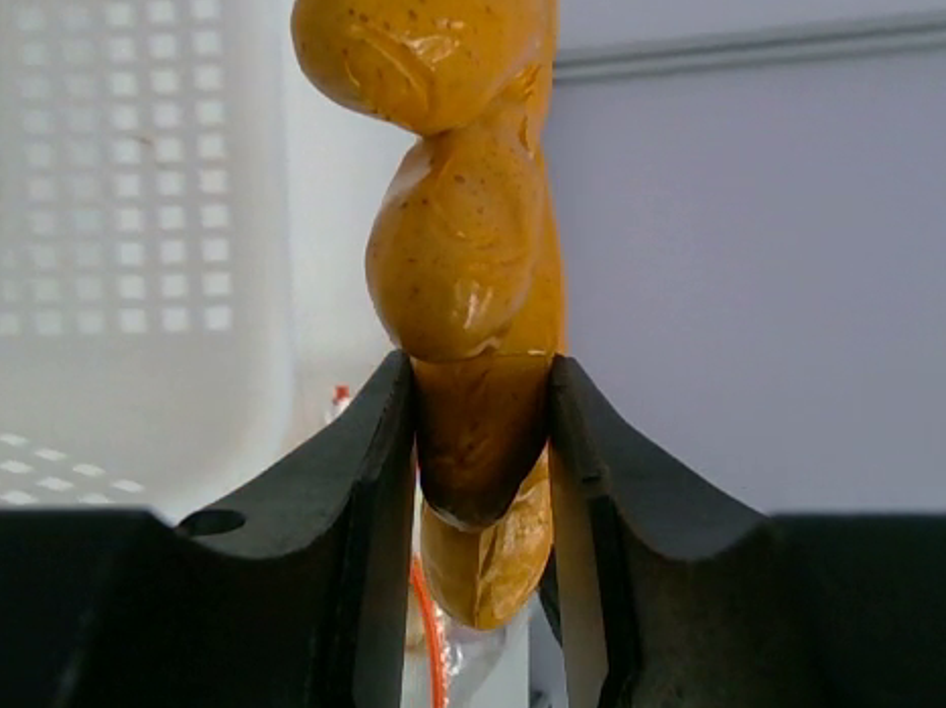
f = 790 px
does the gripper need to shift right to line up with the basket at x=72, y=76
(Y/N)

N

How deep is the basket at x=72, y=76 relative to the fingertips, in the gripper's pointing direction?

0.118 meters

